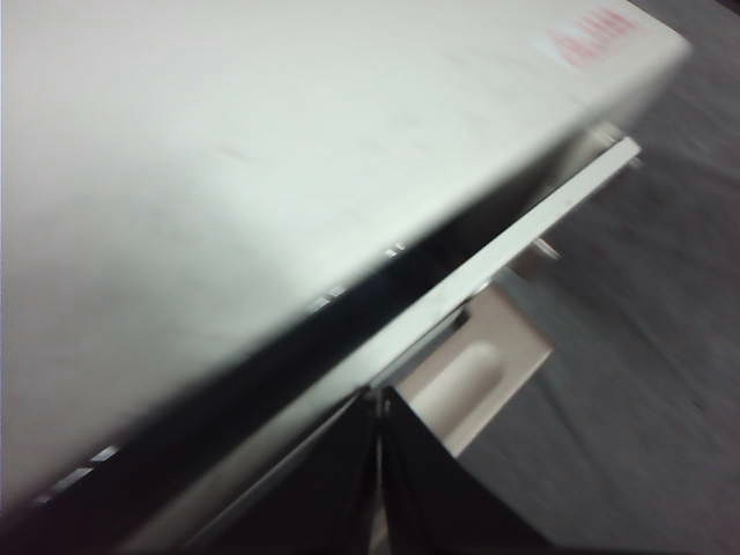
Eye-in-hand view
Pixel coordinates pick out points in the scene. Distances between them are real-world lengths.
The point at (x=371, y=46) and the point at (x=115, y=416) sit about thirteen centimetres from each other.
The segment joining the point at (x=470, y=298) and the point at (x=616, y=394) has a length of twenty-five centimetres.
Checking the point at (x=115, y=416) against the point at (x=711, y=312), the one with less depth is the point at (x=115, y=416).
